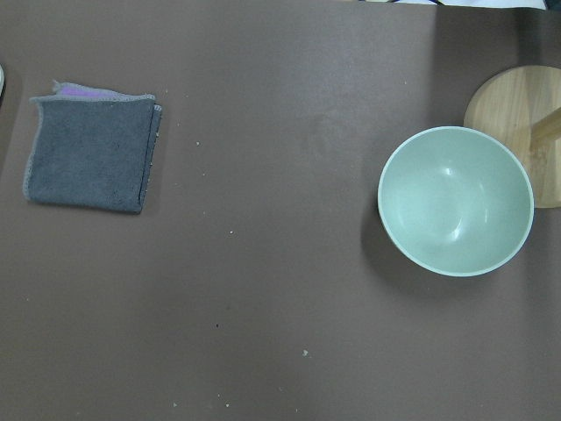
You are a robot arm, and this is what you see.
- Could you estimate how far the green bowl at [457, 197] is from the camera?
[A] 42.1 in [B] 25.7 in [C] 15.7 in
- C
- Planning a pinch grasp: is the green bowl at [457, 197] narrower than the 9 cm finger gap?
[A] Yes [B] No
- B
